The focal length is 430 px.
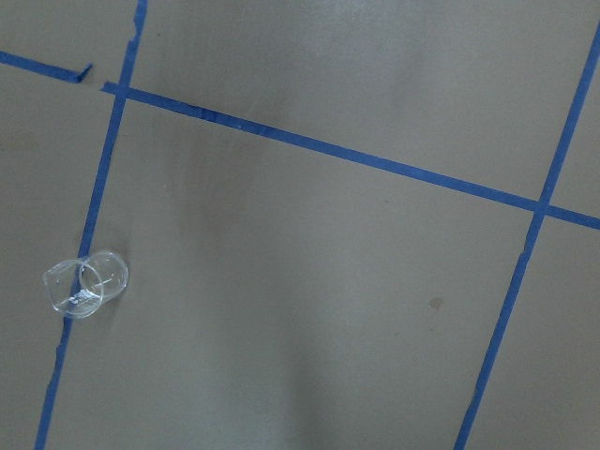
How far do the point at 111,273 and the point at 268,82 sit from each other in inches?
9.17

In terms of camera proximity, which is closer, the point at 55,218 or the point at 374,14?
the point at 374,14

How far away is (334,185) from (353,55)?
0.385 ft

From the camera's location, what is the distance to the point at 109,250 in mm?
414

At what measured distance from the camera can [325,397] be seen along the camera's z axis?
1.396 ft

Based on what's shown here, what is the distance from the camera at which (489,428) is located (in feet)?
1.396

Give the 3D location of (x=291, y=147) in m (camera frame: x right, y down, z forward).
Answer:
(-0.009, -0.070, 0.401)

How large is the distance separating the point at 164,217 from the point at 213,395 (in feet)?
0.595

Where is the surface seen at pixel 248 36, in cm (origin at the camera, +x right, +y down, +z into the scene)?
(-4.7, -16.9, 39.0)

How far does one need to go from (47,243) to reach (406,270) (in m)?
0.344

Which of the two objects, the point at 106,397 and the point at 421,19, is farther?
the point at 106,397

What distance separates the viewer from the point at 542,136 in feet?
1.298

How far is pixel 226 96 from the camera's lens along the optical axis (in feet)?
1.301

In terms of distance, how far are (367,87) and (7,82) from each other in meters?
0.331

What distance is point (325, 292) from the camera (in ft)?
1.362

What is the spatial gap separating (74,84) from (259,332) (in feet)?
0.945

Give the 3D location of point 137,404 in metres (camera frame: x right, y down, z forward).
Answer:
(-0.162, 0.180, 0.429)

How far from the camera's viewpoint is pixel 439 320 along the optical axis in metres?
0.416

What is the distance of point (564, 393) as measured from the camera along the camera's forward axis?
1.382 feet

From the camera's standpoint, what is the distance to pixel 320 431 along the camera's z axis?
0.429 metres
